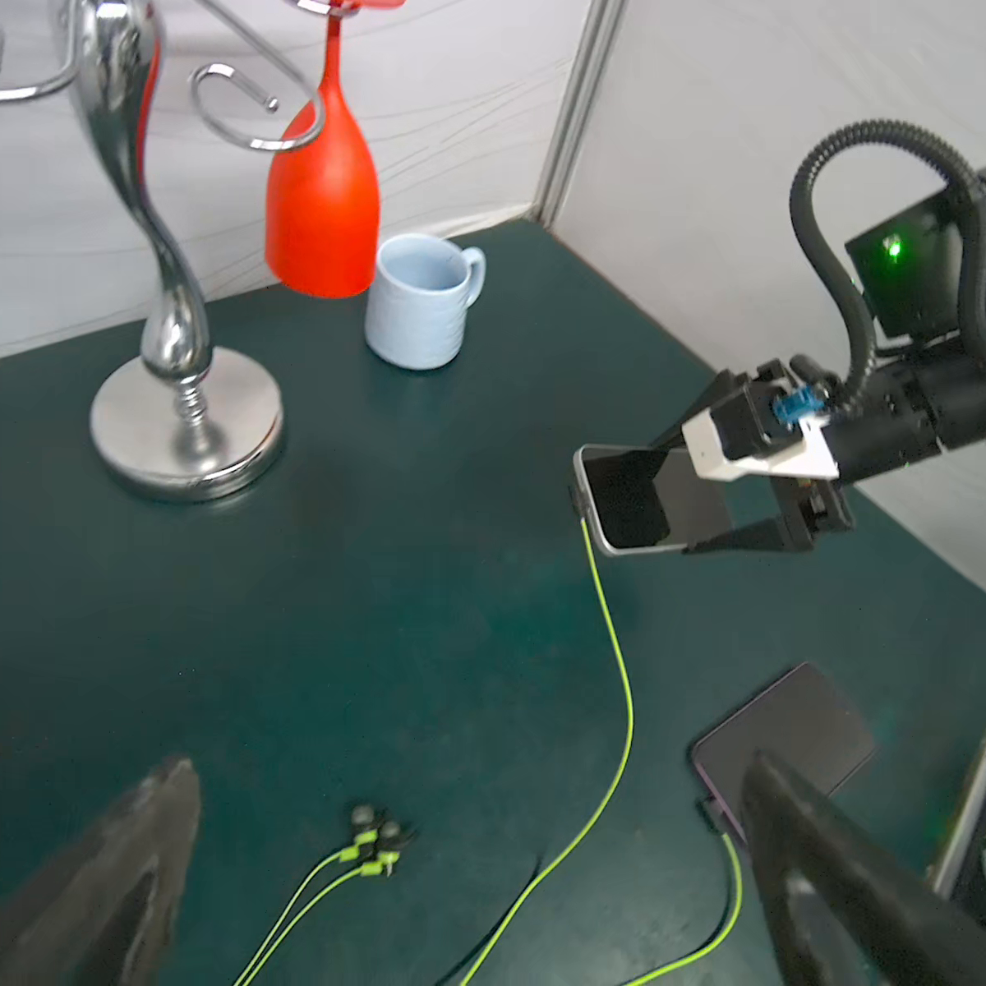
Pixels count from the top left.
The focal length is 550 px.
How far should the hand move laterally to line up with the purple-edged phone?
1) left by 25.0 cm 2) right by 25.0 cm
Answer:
2
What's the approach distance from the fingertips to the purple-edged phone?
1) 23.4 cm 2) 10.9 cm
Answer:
1
